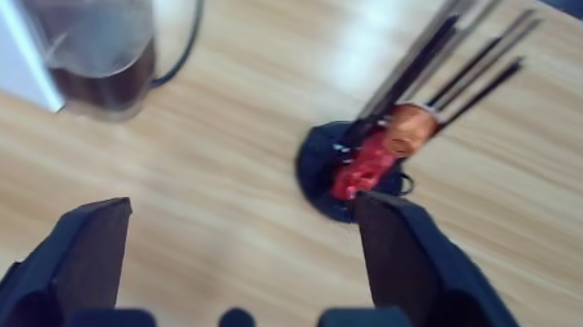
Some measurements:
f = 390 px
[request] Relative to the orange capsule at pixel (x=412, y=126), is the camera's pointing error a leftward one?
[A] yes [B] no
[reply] [A]
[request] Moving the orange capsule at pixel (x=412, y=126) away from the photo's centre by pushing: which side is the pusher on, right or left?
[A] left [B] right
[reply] [A]
